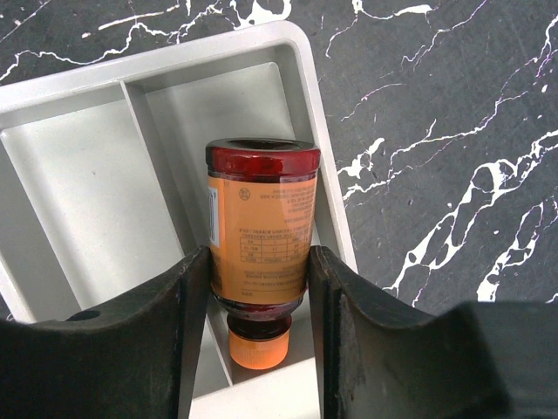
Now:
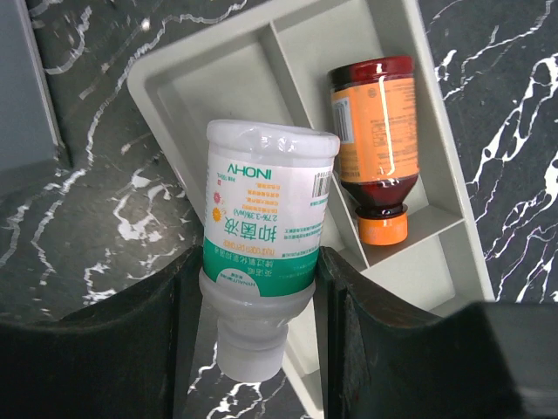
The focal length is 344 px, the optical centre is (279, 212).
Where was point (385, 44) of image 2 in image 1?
[293, 122]
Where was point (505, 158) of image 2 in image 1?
[432, 265]
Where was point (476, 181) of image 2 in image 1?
[396, 286]
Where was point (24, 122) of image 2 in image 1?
out of view
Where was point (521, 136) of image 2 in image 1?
[454, 244]
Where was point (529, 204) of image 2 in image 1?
hidden
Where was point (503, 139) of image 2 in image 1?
[432, 244]
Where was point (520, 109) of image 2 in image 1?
[454, 214]
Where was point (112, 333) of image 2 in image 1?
on the gripper
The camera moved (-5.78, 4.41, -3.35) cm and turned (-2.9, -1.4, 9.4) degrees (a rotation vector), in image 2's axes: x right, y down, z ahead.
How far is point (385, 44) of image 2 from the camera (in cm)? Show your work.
Match in image 1: (293, 122)
Lens distortion: small
With the camera's turn undone = (293, 122) rotated by (2.9, 1.4, -9.4) degrees = (285, 101)
Disparity in x = 285 - 385 = -100 px
Pixels from centre = 285 - 279 = 6 px
Depth = (focal length * move right - pixels from centre * move ahead) / disparity = (344 * (-5.78) - 6 * (-3.35)) / (-100) = (-1988.32 - (-20.1)) / (-100) = -1968.22 / (-100) = 19.7 cm
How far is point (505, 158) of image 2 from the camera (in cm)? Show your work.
Match in image 1: (432, 265)
Lens distortion: small
With the camera's turn undone = (432, 265) rotated by (2.9, 1.4, -9.4) degrees = (447, 221)
Disparity in y = 221 - 158 = 63 px
Pixels from centre = 221 - 212 = 9 px
Depth = (focal length * move down - pixels from centre * move ahead) / disparity = (344 * 4.41 - 9 * (-3.35)) / 63 = (1517.04 - (-30.15)) / 63 = 1547.19 / 63 = 24.6 cm
